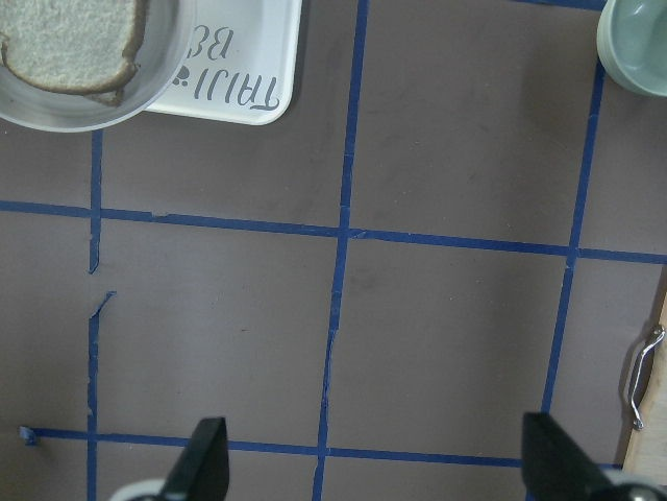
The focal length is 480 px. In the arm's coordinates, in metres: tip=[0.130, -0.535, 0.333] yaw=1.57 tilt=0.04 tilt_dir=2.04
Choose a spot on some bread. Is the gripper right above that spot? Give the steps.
Bread: pixel (64, 46)
Going straight down, the gripper lands at: (337, 276)
Offset right in the image ≈ -0.194 m
Offset up in the image ≈ 0.190 m
Image right, in the arm's axes = (cos(yaw), sin(yaw)) = (cos(1.57), sin(1.57)) = (0.001, 1.000)
Image up, in the arm's axes = (-sin(yaw), cos(yaw)) = (-1.000, 0.001)
Move = offset right × image right + offset up × image up = -0.194 × (0.001, 1.000) + 0.190 × (-1.000, 0.001) = (-0.190, -0.194) m
Target = tip + move = (0.130, -0.535) + (-0.190, -0.194) = (-0.060, -0.729) m
Distance to move = √((-0.190)² + (-0.194)²) = 0.272 m
Lined up (within 0.02 m)? 0.272 ≥ 0.02, so no
